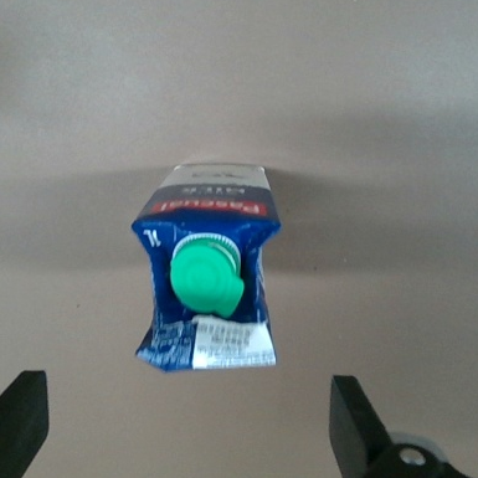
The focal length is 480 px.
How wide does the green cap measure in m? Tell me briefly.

roughly 0.031 m

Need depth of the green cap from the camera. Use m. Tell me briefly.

Around 0.210 m.

